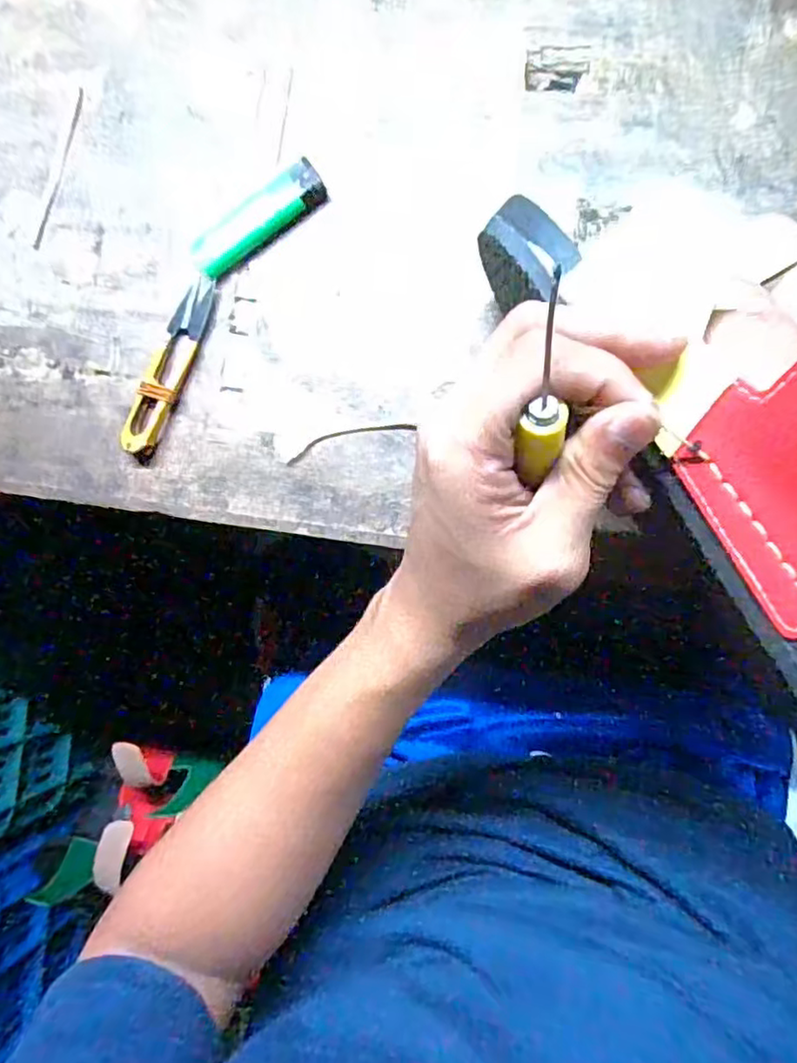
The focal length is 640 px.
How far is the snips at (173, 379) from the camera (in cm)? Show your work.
Opposite edges: (212, 280), (129, 456)
Real size ≈ 10.6 cm
Size in pixels = √((212 - 129)² + (456 - 280)²) = 195 px
Distance = focal length × real size / size in pixels = 640 × 10.6 / 195 = 34.8 cm
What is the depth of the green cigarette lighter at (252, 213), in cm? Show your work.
Opposite edges: (196, 269), (319, 174)
Real size ≈ 8.4 cm
Size in pixels = √((319 - 196)² + (269 - 174)²) = 155 px
Distance = focal length × real size / size in pixels = 640 × 8.4 / 155 = 34.7 cm
